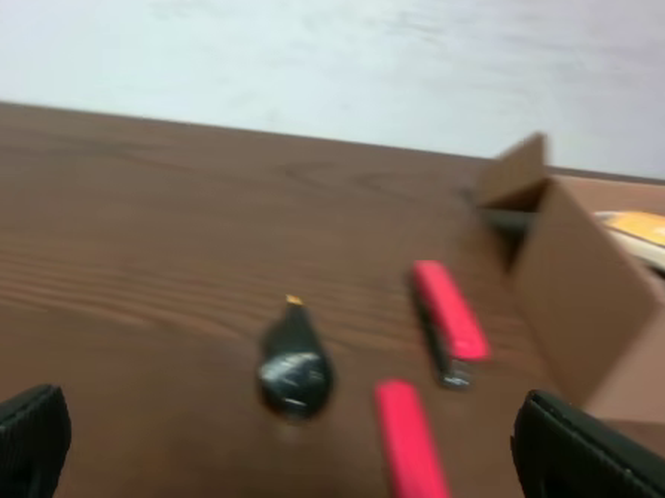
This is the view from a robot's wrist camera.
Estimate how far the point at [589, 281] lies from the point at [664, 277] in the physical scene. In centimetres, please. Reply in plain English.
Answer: Around 4.1 centimeters, point to point.
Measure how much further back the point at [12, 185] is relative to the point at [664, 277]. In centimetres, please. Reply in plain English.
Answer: Just about 12.4 centimeters.
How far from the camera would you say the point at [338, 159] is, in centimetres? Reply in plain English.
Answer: Estimated at 56.9 centimeters.
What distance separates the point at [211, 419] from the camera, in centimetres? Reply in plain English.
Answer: About 27.0 centimeters from the camera.
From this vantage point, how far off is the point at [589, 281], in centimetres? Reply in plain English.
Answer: Around 31.1 centimeters.
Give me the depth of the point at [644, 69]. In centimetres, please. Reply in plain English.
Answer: The camera is 56.4 centimeters from the point at [644, 69].
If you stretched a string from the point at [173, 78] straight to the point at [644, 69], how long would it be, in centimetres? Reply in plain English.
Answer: I get 54.0 centimeters.
